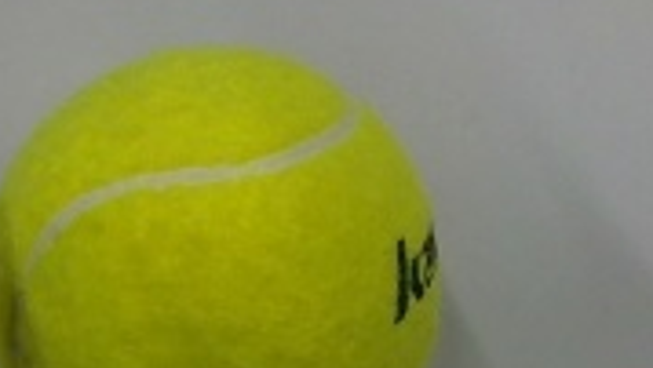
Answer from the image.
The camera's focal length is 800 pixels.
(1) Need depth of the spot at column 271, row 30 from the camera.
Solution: Its depth is about 182 mm.
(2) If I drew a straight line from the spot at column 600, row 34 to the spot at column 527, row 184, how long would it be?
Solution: Straight line: 48 mm.
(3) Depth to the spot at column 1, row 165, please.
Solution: 158 mm from the camera.
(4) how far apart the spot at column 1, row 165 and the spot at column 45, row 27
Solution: Straight line: 36 mm.
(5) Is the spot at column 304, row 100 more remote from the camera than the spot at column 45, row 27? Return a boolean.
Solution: false
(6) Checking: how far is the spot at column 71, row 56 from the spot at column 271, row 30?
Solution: The distance is about 46 mm.
